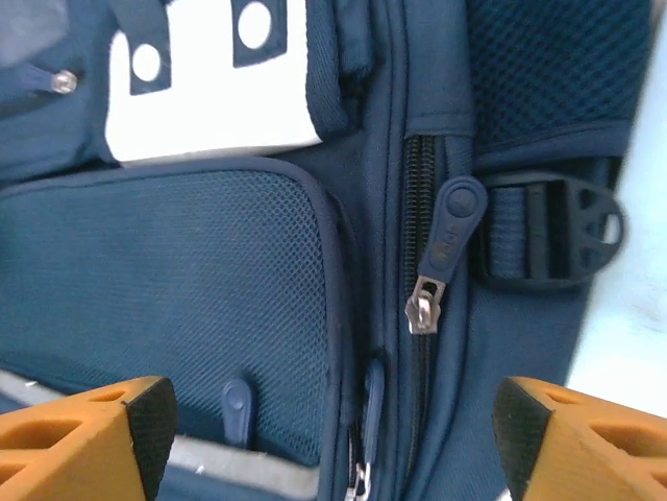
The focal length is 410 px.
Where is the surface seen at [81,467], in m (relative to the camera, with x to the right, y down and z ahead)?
(-0.039, 0.034, 0.062)

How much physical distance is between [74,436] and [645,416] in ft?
0.321

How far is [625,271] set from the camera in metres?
0.124

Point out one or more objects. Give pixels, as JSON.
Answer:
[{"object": "backpack", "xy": [188, 271]}]

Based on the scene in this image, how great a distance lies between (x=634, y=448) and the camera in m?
0.071

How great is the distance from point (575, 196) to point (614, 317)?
0.043 m

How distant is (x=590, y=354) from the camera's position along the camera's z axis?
13.0cm

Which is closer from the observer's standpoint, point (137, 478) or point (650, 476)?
point (650, 476)

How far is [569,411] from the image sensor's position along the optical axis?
73mm

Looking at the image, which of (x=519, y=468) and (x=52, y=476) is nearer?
(x=52, y=476)

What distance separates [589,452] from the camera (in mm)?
62

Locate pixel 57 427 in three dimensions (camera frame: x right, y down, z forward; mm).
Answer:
(-50, 32, 72)

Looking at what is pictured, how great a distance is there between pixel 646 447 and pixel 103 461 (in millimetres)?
92

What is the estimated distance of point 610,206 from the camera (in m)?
0.115

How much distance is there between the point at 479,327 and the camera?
138 millimetres

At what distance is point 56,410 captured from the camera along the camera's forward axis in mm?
74

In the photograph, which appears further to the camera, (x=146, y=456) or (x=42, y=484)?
(x=146, y=456)
